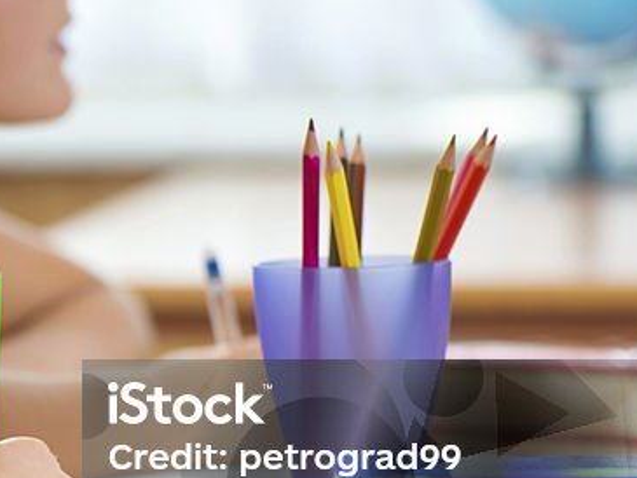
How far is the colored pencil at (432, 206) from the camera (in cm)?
168.9
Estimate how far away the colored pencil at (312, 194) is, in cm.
171.6
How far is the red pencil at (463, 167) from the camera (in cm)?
171.3
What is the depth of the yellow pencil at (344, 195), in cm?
169.4
